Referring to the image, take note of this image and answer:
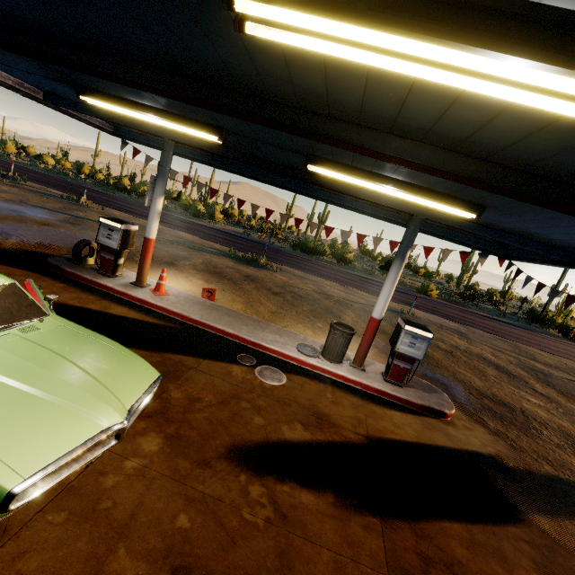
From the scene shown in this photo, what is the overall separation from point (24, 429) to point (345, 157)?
487cm

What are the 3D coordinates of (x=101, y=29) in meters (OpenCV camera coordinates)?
(-1.81, -2.50, 2.79)

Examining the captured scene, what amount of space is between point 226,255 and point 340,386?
11452 mm

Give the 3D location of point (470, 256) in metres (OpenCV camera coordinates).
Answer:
(28.68, -4.86, 45.09)

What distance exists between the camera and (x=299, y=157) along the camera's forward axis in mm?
5469

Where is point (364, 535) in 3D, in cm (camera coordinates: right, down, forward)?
(90, 289, 335)

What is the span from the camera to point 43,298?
420 centimetres

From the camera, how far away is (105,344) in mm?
3656

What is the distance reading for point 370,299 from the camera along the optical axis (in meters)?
16.1

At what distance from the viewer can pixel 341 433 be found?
195 inches

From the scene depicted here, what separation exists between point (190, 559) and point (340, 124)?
14.8 ft

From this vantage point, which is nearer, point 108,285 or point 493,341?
point 108,285

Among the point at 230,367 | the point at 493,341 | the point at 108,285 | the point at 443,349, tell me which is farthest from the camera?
the point at 493,341

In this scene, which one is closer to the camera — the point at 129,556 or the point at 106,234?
the point at 129,556

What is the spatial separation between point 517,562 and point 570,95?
5.16 metres

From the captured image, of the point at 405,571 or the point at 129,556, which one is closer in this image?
the point at 129,556

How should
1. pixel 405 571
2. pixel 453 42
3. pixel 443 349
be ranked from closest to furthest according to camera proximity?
pixel 453 42, pixel 405 571, pixel 443 349

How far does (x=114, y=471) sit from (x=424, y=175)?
534cm

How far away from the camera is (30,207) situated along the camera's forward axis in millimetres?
13602

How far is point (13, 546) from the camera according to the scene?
92.0 inches

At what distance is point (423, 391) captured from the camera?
7.17 meters

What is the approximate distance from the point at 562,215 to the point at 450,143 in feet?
7.77

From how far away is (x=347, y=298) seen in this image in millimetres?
14641
